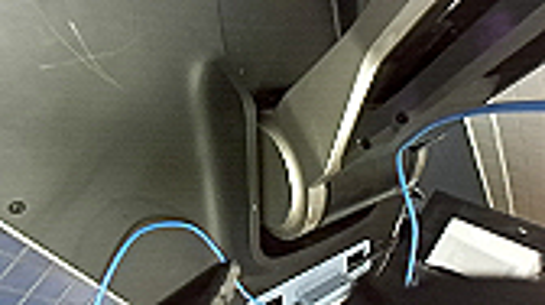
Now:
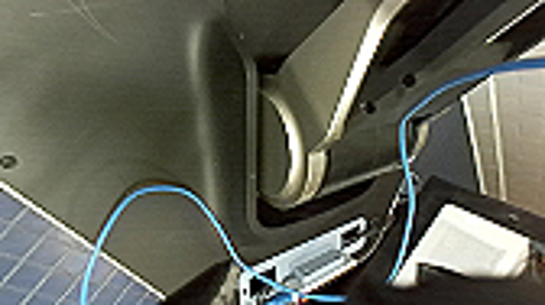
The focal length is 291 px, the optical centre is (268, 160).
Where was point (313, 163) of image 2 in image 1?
[313, 195]
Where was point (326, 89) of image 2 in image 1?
[322, 126]
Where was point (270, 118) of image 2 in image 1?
[270, 153]
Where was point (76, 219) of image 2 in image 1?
[81, 257]
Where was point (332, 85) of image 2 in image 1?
[328, 122]
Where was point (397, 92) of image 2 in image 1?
[392, 128]
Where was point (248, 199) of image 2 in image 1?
[251, 230]
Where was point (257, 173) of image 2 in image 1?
[260, 205]
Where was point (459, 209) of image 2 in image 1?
[462, 222]
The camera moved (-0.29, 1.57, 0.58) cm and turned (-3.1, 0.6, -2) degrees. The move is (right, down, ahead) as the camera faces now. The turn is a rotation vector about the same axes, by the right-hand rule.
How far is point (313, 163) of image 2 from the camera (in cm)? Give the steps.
In image 1: (313, 195)
Lens distortion: small
Corrected for the turn = (313, 195) rotated by (3.1, -0.6, 2) degrees = (309, 181)
Parallax in y = 181 - 163 = 18 px
Pixels from centre = 181 - 160 = 21 px
Depth = (focal length × move down - pixels from centre × move ahead) / parallax = (291 × 1.57 - 21 × 0.58) / 18 = (456.87 - 12.18) / 18 = 444.69 / 18 = 24.7 cm
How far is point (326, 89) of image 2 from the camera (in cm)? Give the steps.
In image 1: (322, 126)
Lens distortion: small
Corrected for the turn = (322, 126) rotated by (3.1, -0.6, 2) degrees = (321, 112)
Parallax in y = 112 - 89 = 23 px
Pixels from centre = 112 - 160 = -48 px
Depth = (focal length × move down - pixels from centre × move ahead) / parallax = (291 × 1.57 - (-48) × 0.58) / 23 = (456.87 - (-27.84)) / 23 = 484.71 / 23 = 21.1 cm
